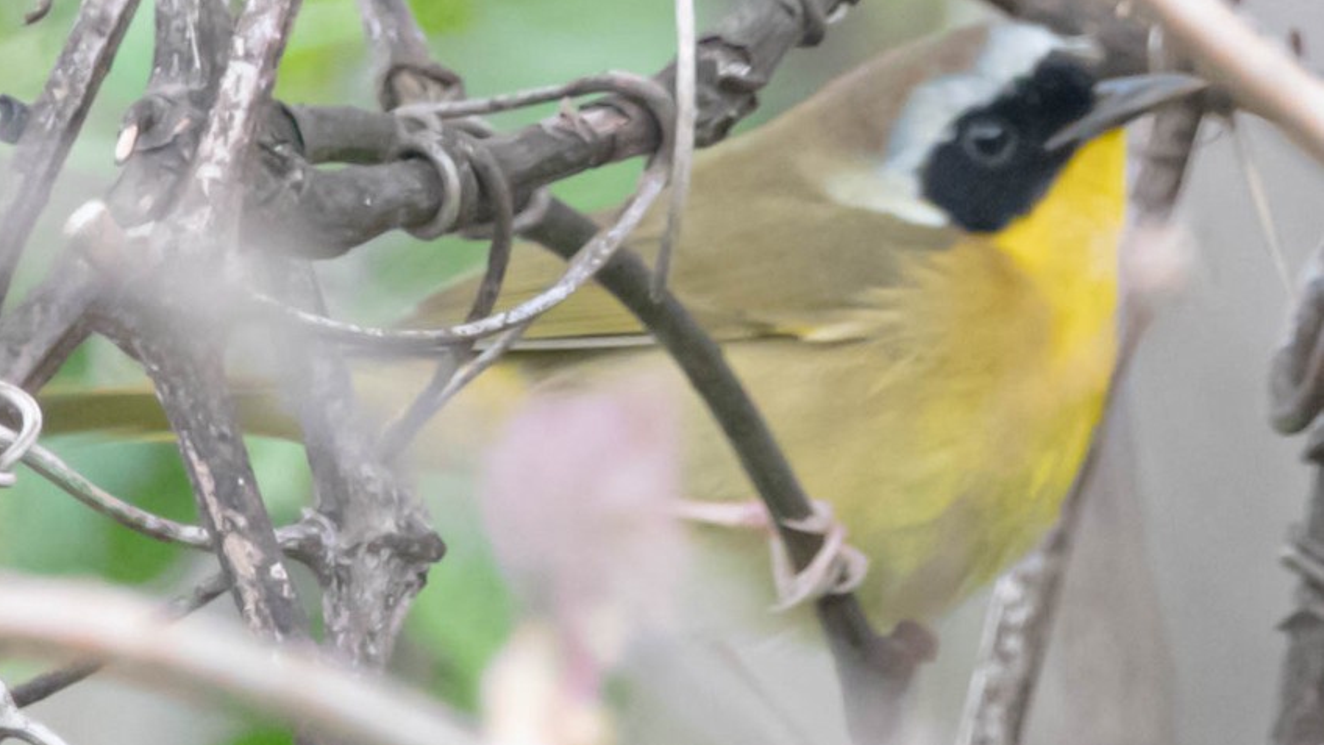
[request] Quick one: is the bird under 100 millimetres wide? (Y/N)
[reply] Y
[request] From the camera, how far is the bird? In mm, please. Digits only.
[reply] 318
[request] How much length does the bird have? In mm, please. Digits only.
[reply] 113
